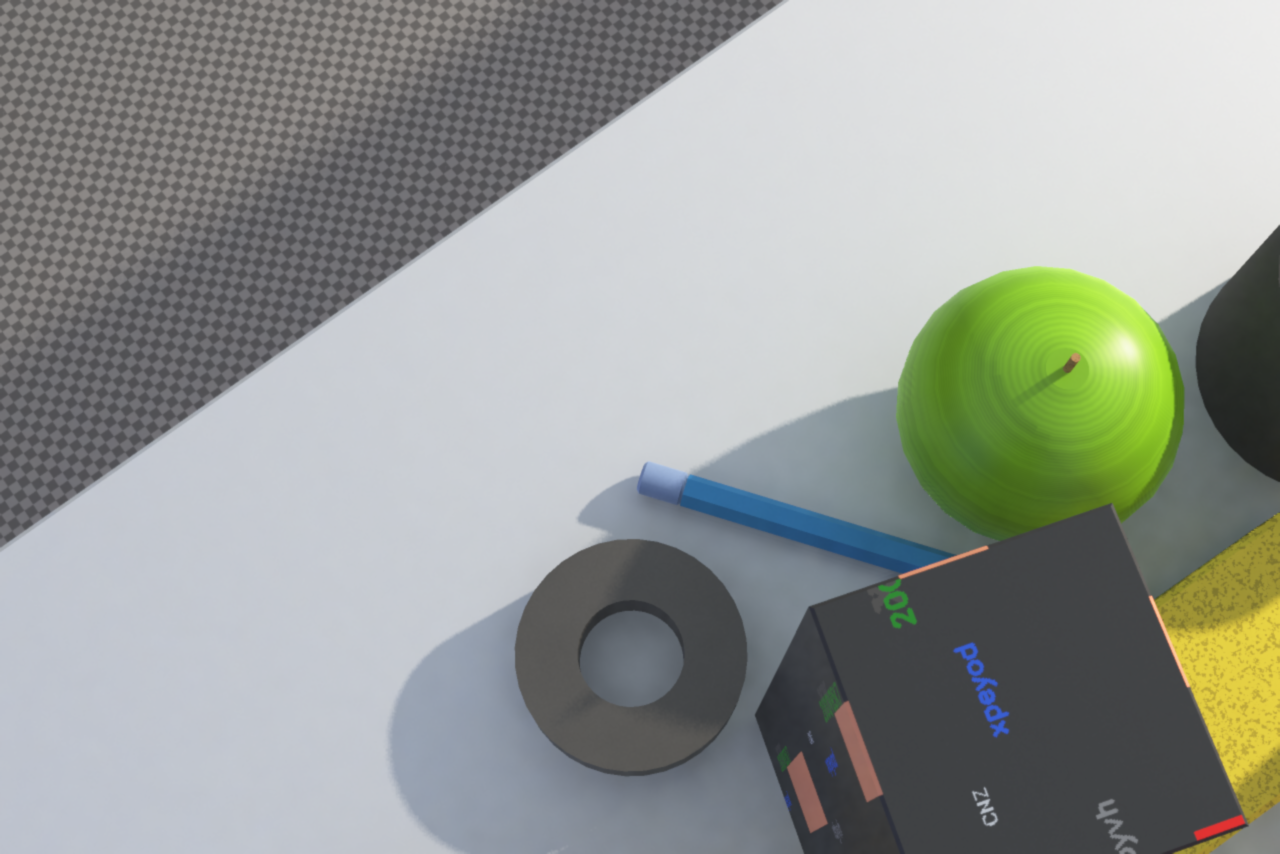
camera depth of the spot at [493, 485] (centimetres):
56.2
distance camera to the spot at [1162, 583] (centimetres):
55.2
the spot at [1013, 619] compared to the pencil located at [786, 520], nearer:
spot at [1013, 619]
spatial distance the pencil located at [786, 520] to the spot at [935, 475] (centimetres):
5.6
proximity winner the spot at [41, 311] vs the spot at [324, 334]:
spot at [324, 334]
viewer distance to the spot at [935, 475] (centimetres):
51.2
